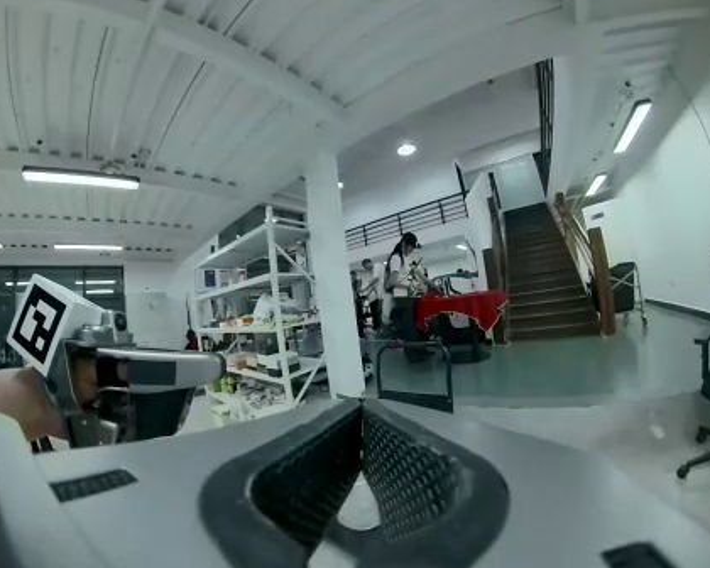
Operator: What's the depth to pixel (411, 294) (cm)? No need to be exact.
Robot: 296
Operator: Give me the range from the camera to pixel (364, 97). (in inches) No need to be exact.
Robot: 75
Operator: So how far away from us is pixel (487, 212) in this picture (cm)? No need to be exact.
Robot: 454
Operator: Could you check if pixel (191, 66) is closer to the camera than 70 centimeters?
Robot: No
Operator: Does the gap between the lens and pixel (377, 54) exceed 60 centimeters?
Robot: Yes
